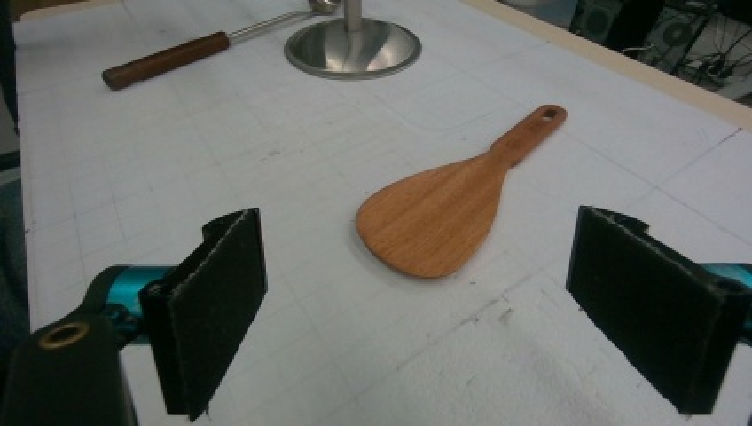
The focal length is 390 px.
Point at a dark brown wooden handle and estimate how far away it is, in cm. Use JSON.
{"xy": [160, 63], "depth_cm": 37.2}
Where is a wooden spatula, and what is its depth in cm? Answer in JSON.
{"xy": [426, 217], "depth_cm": 24.1}
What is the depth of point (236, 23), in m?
0.463
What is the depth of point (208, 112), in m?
0.333
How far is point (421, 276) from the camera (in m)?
0.210
